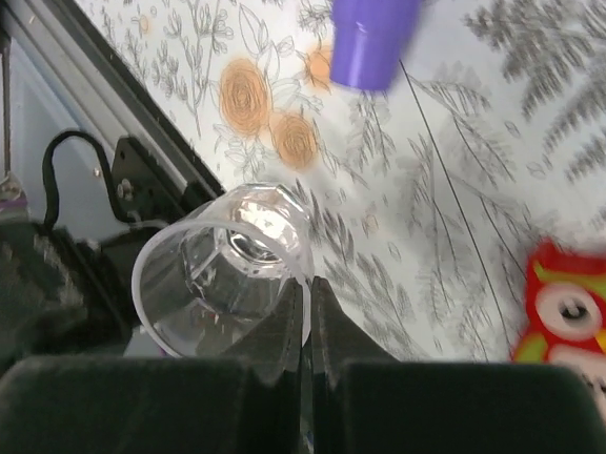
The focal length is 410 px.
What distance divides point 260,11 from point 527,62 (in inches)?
4.93

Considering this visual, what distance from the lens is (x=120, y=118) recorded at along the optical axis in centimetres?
31.8

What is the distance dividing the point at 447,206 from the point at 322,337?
3.89 inches

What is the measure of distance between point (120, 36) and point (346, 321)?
10.69 inches

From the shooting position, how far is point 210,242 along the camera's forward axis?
0.586 ft

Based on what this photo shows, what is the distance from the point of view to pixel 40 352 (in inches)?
7.44

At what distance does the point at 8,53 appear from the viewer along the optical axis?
41.5cm

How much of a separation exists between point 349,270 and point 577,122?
0.379ft

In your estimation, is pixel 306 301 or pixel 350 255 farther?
pixel 350 255

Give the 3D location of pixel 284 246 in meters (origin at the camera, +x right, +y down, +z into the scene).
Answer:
(-0.006, 0.007, 0.147)

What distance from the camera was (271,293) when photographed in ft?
0.586

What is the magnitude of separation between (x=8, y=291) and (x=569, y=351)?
0.231 m

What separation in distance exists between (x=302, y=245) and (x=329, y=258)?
4.9 cm

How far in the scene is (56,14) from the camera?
0.338m

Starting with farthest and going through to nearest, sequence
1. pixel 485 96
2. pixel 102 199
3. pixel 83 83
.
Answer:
pixel 102 199, pixel 83 83, pixel 485 96

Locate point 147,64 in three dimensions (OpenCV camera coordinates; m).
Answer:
(-0.101, -0.105, 0.271)

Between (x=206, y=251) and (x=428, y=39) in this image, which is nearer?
(x=428, y=39)

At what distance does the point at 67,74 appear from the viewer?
0.351m

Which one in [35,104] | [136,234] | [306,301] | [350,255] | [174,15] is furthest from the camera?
[35,104]

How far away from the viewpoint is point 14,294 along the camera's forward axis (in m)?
0.190

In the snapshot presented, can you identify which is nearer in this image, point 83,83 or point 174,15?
point 174,15

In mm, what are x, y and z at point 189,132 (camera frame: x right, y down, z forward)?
(-71, -59, 261)

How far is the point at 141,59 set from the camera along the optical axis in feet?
0.900
